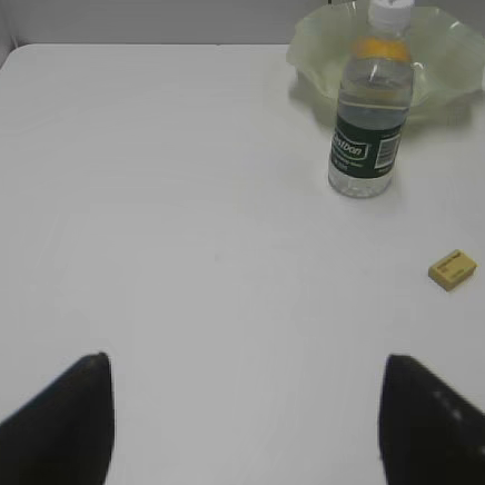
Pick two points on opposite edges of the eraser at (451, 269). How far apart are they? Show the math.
Physical span ≈ 2.3 cm
Edge pixels: (443, 258), (461, 282)
Span in pixels = √((461 - 443)² + (282 - 258)²) = 30 px
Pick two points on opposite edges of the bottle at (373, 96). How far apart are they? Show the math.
Physical span ≈ 5.6 cm
Edge pixels: (339, 92), (409, 102)
Span in pixels = √((409 - 339)² + (102 - 92)²) = 71 px
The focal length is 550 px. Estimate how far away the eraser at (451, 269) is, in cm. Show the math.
Distance from the camera = focal length · physical span / span in pixels = 550 · 2.3 / 30 = 42.2 cm
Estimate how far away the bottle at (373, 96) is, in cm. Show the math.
Distance from the camera = focal length · physical span / span in pixels = 550 · 5.6 / 71 = 43.4 cm
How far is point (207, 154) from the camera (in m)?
0.548
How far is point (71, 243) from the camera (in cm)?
47.0
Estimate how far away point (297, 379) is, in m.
0.382
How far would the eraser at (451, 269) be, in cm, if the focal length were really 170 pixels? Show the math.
Distance from the camera = focal length · physical span / span in pixels = 170 · 2.3 / 30 = 13.0 cm
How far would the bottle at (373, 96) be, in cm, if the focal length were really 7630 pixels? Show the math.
Distance from the camera = focal length · physical span / span in pixels = 7630 · 5.6 / 71 = 601.8 cm
